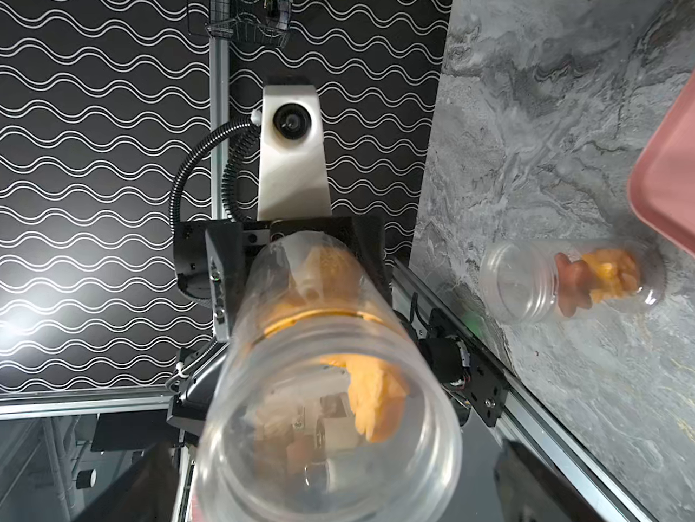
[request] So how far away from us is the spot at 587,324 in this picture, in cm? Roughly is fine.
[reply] Around 37 cm.
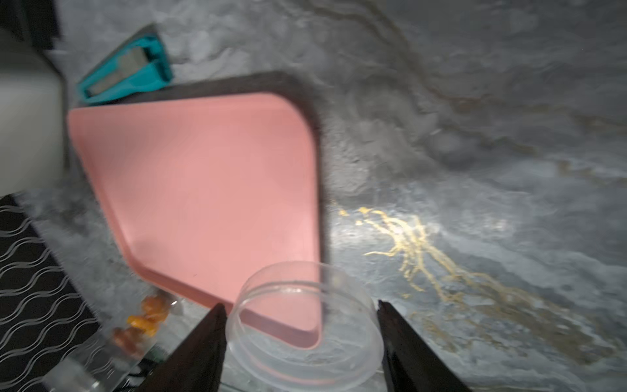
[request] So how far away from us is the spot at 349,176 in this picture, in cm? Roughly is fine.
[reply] Around 15 cm.
